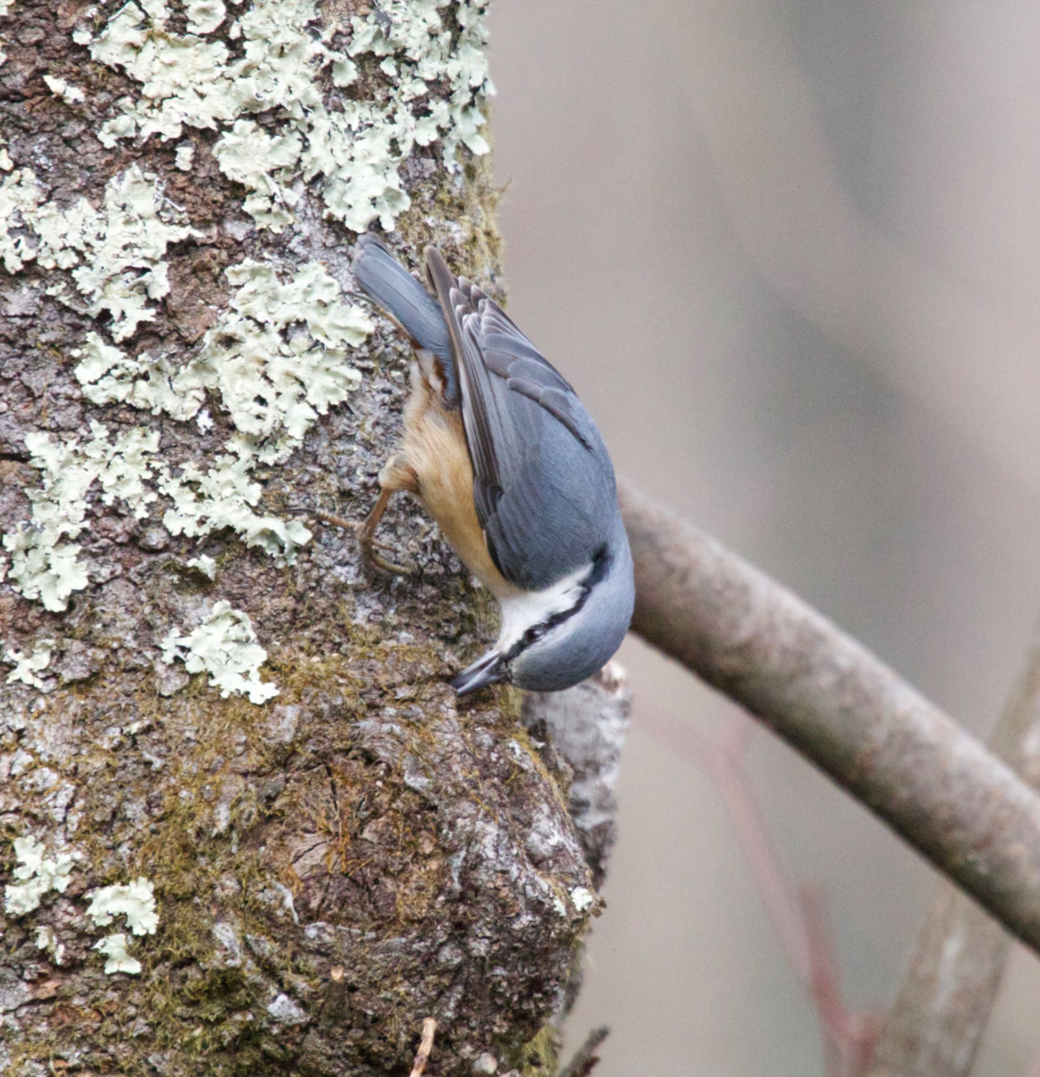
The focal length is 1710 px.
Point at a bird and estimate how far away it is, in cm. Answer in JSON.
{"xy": [503, 478], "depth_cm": 41.7}
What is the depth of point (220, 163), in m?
0.341
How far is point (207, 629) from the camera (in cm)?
33.5
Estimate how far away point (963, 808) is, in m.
0.448
